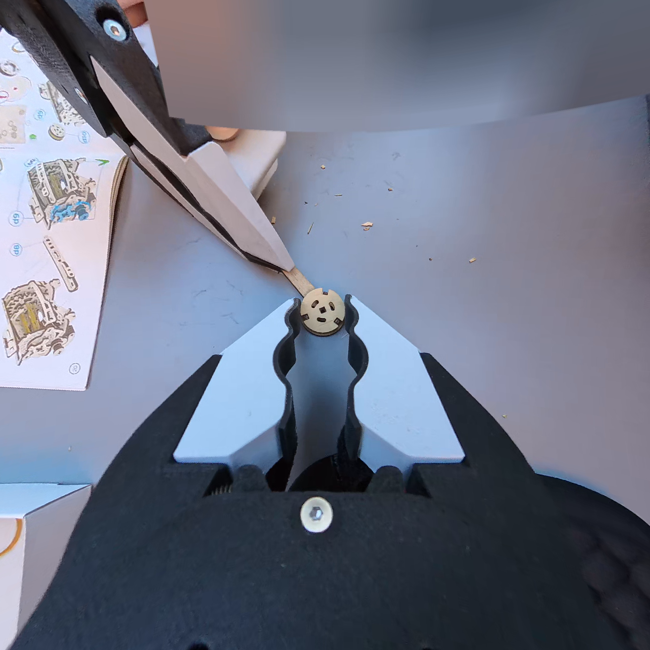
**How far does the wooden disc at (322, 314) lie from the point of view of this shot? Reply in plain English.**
The distance between the camera and the wooden disc at (322, 314) comes out to 14.6 cm.

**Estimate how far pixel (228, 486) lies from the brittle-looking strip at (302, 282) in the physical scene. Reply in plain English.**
Taking depth into account, the brittle-looking strip at (302, 282) and pixel (228, 486) are 11.3 cm apart.

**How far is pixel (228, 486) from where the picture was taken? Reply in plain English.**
From the lens, pixel (228, 486) is about 6.5 cm away.

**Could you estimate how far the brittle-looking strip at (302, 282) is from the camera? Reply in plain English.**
From the lens, the brittle-looking strip at (302, 282) is about 15.8 cm away.

